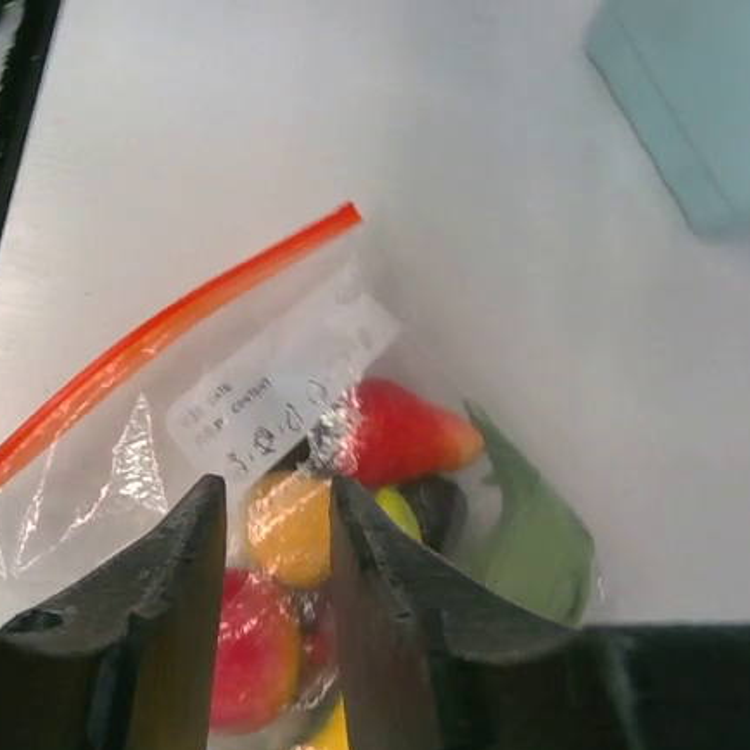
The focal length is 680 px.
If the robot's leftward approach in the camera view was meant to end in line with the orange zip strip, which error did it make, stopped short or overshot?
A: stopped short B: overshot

A

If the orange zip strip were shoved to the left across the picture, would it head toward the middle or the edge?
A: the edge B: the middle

A

